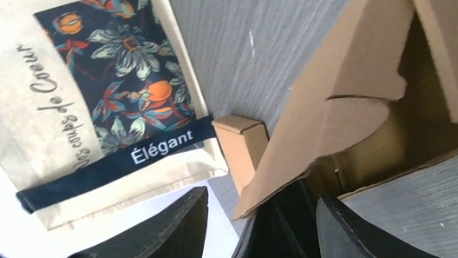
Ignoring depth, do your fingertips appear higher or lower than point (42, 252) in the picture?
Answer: Higher
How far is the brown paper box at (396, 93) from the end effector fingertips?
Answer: About 7.0 centimetres
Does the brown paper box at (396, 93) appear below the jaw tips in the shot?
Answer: No
